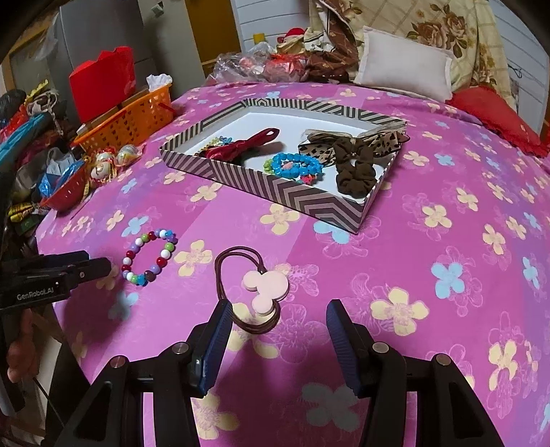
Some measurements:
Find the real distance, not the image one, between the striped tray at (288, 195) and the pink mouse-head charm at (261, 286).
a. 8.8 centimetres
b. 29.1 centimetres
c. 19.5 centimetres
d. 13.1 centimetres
a

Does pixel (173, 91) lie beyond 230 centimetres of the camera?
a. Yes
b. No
b

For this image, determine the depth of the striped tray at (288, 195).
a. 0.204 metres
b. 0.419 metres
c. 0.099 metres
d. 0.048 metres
a

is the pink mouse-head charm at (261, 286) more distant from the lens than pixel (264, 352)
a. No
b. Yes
b

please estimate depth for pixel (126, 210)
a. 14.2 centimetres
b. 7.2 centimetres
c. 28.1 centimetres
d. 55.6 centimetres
c

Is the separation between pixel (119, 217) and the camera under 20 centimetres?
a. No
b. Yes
a

